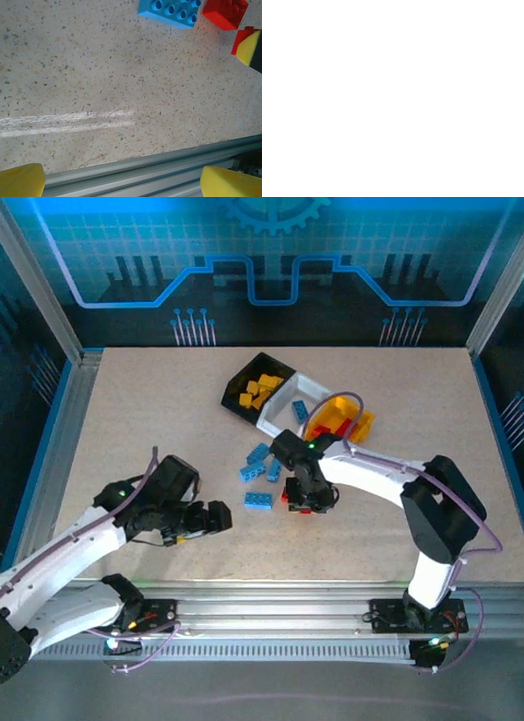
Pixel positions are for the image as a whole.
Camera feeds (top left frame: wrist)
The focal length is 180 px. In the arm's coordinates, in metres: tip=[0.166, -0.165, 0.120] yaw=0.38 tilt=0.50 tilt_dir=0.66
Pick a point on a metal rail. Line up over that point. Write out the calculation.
Metal rail: pixel (133, 169)
Where the gripper would land: (73, 111)
Gap right in the image ≈ 0.077 m
Gap up in the image ≈ -0.104 m
Image right, in the arm's axes = (cos(yaw), sin(yaw)) = (cos(0.38), sin(0.38)) = (0.929, 0.371)
Image up, in the arm's axes = (-sin(yaw), cos(yaw)) = (-0.371, 0.929)
Move = gap right × image right + gap up × image up = 0.077 × (0.929, 0.371) + (-0.104) × (-0.371, 0.929) = (0.110, -0.068) m
Goal = tip + move = (0.166, -0.165) + (0.110, -0.068) = (0.276, -0.233) m
Length of the move = √(0.110² + (-0.068)²) = 0.129 m
Lined up before moving (within 0.02 m)? 0.129 ≥ 0.02, so no
